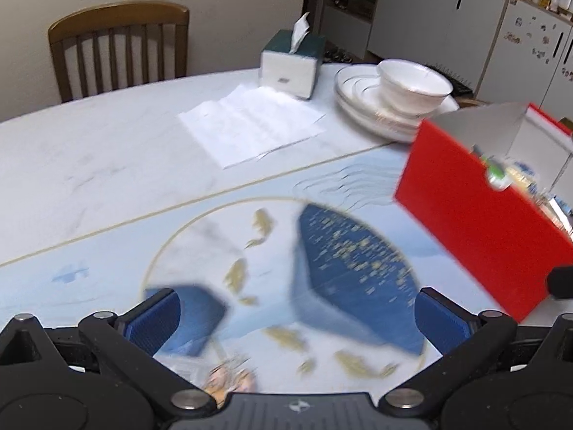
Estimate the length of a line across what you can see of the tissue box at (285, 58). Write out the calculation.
Actual size ≈ 9.0 cm
Opposite edges: (262, 52), (318, 69)
Size in the image = √((318 − 262)² + (69 − 52)²) = 59 px
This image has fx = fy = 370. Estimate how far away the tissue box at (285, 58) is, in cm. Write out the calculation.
Distance from the camera = focal length × actual size ÷ size in the image = 370 × 9.0 ÷ 59 = 56.4 cm
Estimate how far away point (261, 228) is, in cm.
36.1
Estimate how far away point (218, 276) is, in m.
0.312
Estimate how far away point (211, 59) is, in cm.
126.0
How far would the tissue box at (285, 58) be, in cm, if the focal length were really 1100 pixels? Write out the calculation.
Distance from the camera = focal length × actual size ÷ size in the image = 1100 × 9.0 ÷ 59 = 167.8 cm
